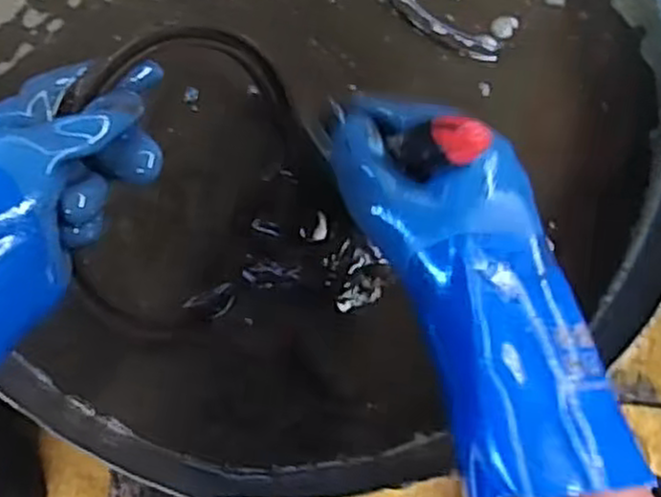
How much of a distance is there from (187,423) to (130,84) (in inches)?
9.61

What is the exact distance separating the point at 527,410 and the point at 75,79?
27.0 centimetres

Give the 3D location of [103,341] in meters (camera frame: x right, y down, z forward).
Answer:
(-0.157, 0.062, 0.513)

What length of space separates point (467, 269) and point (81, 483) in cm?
54.9

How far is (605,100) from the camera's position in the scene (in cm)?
54.5

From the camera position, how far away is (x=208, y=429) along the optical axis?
53.0 cm

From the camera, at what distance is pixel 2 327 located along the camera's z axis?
0.340 metres

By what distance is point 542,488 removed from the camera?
30.3 centimetres

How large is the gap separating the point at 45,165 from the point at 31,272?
0.171ft

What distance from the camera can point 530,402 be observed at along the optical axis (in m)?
0.322

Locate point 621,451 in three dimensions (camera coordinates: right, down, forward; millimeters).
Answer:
(121, 83, 343)

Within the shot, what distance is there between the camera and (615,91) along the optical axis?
544mm

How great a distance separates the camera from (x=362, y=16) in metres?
0.531

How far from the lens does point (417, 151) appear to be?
1.238ft

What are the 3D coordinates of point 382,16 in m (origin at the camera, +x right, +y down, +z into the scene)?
(0.037, -0.170, 0.532)

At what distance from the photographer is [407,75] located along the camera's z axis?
20.54 inches
